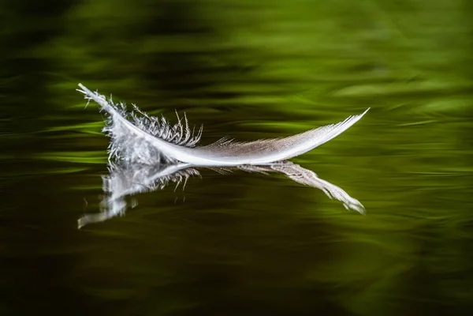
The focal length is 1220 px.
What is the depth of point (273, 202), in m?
0.280
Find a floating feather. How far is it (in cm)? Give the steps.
Pixel: (184, 141)
Edge pixels: (106, 131), (359, 119)
Apparent size = √((359 − 106)² + (131 − 119)²) = 253 px
Physical size ≈ 6.6 cm
Depth = focal length × physical size / apparent size = 1220 × 6.6 / 253 = 31.8 cm
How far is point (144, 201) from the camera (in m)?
0.282
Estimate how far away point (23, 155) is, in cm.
32.8
